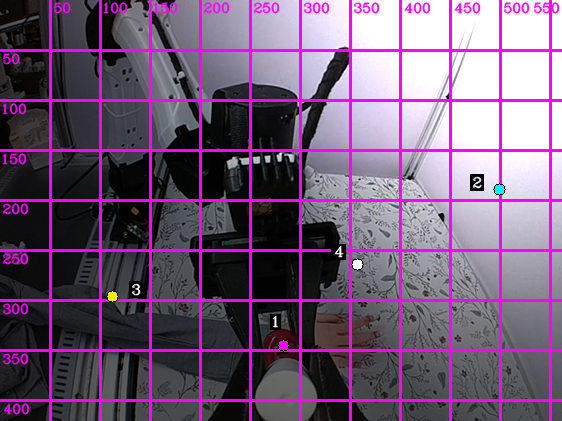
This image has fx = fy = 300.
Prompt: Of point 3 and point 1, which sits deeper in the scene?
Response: point 3

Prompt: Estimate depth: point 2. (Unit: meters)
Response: 0.568

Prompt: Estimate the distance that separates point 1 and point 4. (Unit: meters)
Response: 0.467

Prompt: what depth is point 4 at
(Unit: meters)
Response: 0.580

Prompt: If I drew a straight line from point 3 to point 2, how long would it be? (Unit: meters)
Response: 0.822

